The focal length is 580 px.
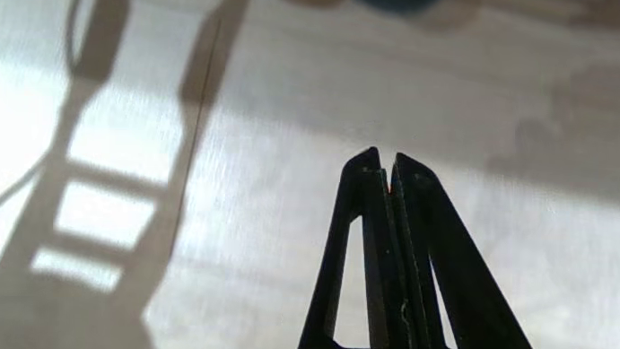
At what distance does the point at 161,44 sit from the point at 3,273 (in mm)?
225

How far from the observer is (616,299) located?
0.428 meters

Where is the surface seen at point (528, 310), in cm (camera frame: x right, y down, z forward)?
(17.0, 10.6, 43.6)

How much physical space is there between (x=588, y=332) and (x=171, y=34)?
1.295ft

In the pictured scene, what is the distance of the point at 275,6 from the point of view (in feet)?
1.447

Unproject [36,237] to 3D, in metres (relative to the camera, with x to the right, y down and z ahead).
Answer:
(-0.218, 0.051, 0.474)

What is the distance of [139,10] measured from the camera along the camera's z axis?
0.454 metres

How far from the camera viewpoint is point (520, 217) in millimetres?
432

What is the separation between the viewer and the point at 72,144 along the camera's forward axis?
0.466m

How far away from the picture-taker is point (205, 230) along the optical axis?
0.459m

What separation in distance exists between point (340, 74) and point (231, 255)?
164 mm

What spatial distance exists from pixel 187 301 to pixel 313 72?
0.675ft

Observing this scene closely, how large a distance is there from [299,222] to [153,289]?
129 millimetres

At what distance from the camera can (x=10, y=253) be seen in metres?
0.476

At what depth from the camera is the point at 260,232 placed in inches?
17.89

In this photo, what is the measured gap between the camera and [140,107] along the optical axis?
0.459 metres

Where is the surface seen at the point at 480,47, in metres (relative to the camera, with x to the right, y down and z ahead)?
(0.127, -0.095, 0.425)

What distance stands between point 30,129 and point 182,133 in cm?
12.2
